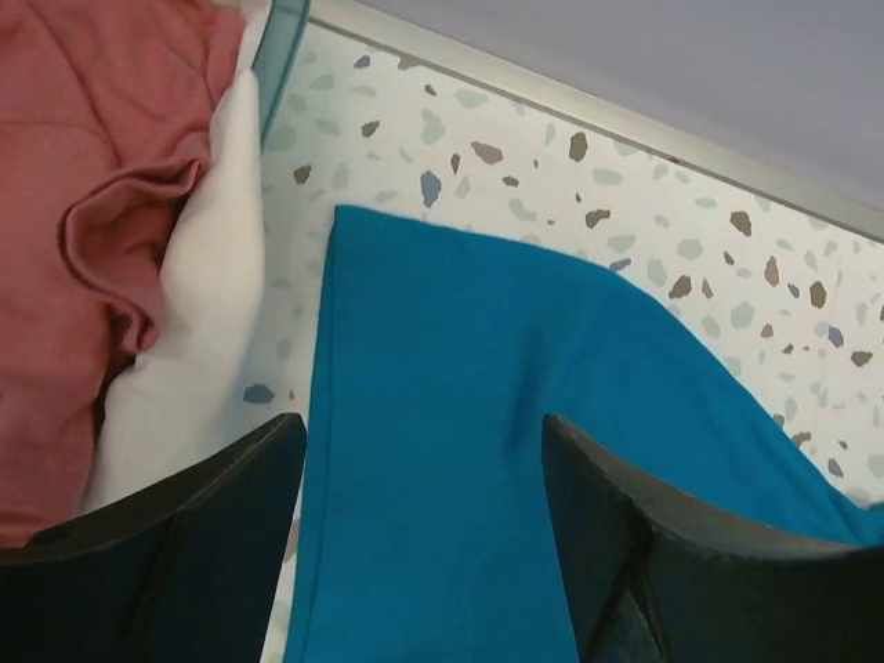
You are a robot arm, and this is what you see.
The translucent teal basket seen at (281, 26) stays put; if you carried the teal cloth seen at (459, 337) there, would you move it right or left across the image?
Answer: left
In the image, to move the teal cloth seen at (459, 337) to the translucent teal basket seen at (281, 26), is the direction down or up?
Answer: up
